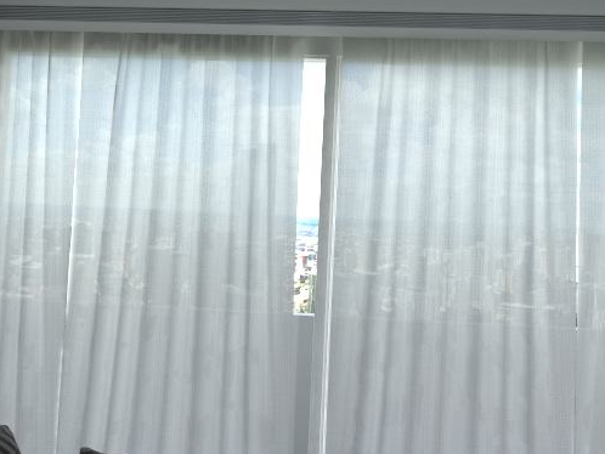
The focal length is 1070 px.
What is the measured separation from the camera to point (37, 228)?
527 cm

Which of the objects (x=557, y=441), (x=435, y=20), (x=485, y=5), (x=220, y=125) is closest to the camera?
(x=485, y=5)

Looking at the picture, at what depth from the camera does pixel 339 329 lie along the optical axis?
16.4ft

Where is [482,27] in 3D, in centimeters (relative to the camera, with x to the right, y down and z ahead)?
(79, -88, 466)

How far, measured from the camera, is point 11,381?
5.27m

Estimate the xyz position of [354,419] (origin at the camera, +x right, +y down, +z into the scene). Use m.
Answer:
(0.24, 0.88, 4.97)

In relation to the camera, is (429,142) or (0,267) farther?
(0,267)

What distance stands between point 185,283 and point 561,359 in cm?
179

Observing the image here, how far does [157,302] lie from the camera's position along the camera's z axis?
5.17m

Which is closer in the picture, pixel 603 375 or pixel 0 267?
pixel 603 375

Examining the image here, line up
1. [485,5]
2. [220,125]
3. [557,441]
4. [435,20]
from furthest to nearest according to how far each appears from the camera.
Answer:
1. [220,125]
2. [557,441]
3. [435,20]
4. [485,5]

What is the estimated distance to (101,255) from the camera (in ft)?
16.9

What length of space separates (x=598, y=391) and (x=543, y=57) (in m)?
1.54

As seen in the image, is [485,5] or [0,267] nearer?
[485,5]

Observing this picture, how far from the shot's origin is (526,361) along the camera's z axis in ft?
16.0

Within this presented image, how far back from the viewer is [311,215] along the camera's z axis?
205 inches

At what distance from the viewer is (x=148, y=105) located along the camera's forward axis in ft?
17.2

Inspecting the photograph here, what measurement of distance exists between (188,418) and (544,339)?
169cm

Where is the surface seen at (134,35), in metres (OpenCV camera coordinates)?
(-0.83, -0.94, 5.24)

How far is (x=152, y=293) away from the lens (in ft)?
16.9

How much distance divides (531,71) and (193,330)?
78.5 inches

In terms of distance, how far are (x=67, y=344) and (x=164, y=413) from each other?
22.9 inches

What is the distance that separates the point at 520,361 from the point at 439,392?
0.40 m
